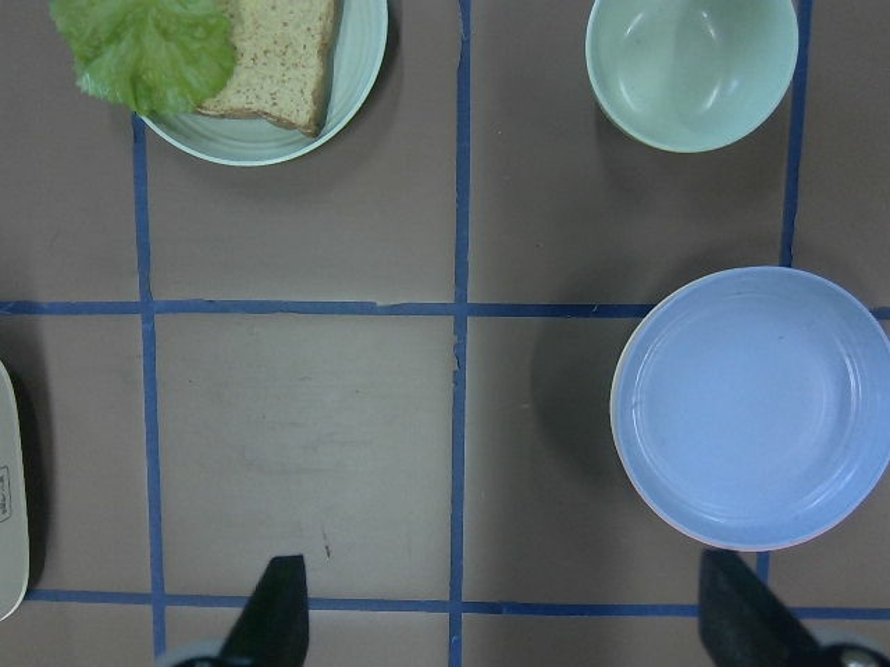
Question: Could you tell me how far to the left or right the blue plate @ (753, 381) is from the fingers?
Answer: Right: 22 cm

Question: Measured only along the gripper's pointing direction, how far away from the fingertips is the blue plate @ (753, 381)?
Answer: Roughly 33 cm

